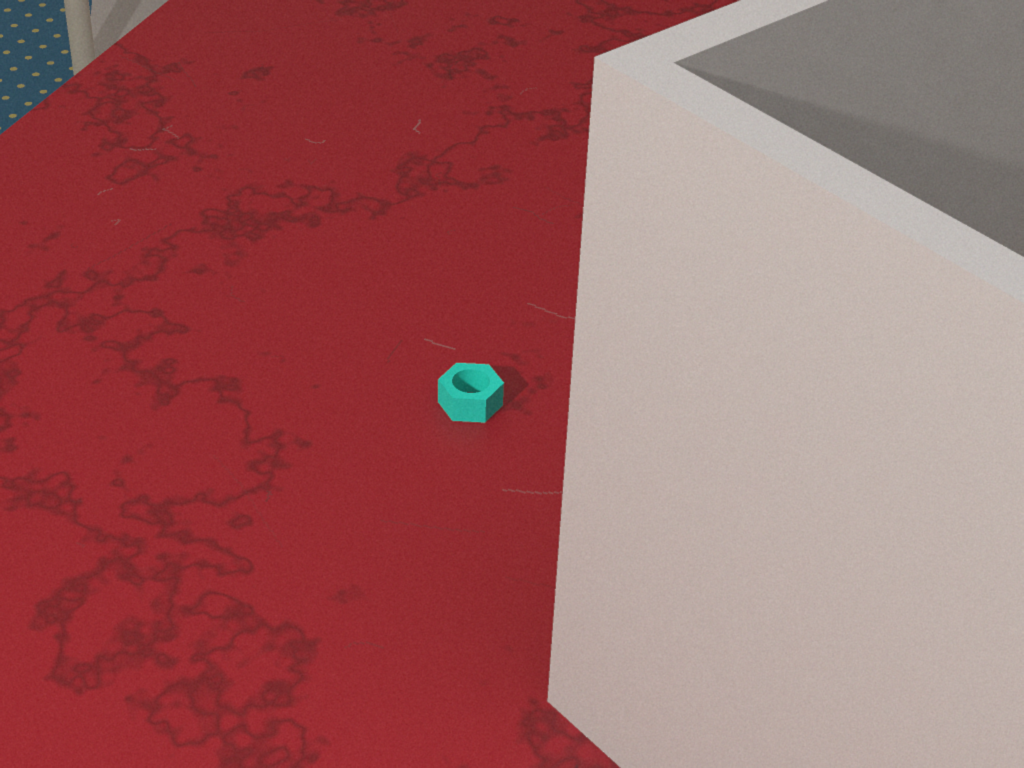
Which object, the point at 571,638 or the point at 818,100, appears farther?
the point at 571,638

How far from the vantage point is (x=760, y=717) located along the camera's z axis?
35.2 centimetres

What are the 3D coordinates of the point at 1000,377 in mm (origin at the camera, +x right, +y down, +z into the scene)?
(74, -1, 267)

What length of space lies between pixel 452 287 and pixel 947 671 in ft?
0.897

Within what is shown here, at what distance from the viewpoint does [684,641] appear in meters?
0.363

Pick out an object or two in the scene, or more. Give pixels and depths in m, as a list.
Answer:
- nut [470, 392]: 0.507 m

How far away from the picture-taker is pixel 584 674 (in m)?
0.400

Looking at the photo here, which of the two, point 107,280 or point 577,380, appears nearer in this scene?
point 577,380

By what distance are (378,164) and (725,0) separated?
0.611 ft

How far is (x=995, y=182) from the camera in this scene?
1.358 ft

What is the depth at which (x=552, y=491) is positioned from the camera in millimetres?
476

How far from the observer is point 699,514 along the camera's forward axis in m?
0.341

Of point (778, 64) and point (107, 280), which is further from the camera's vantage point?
point (107, 280)

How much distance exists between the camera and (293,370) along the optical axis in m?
0.512

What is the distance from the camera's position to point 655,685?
378mm

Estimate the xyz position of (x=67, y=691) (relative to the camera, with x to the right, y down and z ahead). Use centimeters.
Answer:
(-10.4, 7.2, 41.5)

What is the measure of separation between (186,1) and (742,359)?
43.8cm

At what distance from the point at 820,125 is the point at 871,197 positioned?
0.253 feet
